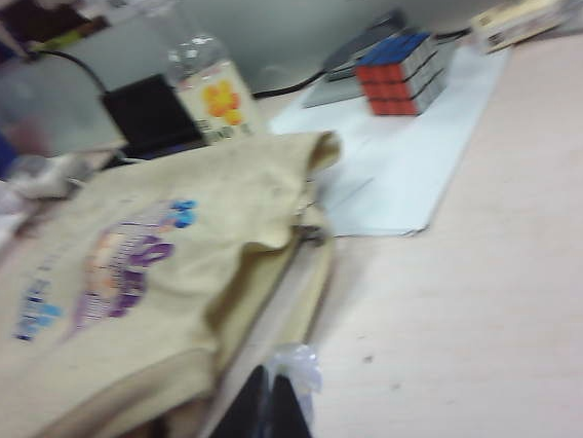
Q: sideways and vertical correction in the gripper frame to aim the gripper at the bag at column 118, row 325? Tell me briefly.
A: Move 14 cm to the left and 19 cm down.
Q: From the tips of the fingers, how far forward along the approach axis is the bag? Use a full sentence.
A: In the pointing direction, the distance still to close between the jaws and the bag is 19 cm.
